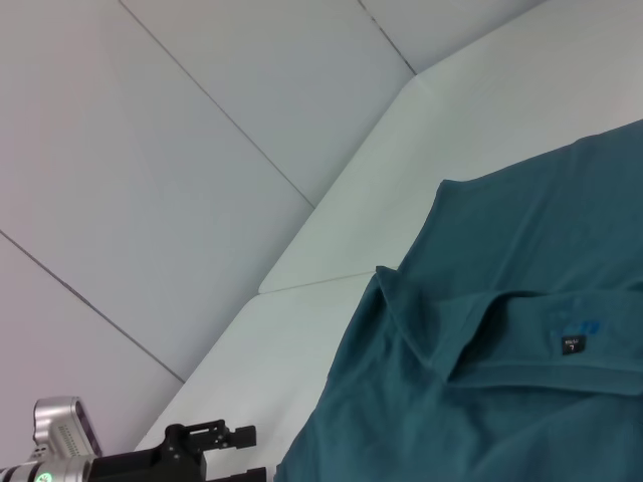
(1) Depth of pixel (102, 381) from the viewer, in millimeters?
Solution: 891 millimeters
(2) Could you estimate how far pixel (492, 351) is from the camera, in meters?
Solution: 0.449 meters
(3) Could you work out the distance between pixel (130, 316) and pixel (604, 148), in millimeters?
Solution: 684 millimeters
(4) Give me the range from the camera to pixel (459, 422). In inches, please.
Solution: 17.1 inches
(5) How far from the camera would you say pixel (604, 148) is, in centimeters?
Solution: 56.1 centimeters
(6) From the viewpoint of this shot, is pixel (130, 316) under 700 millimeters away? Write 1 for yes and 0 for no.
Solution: 0
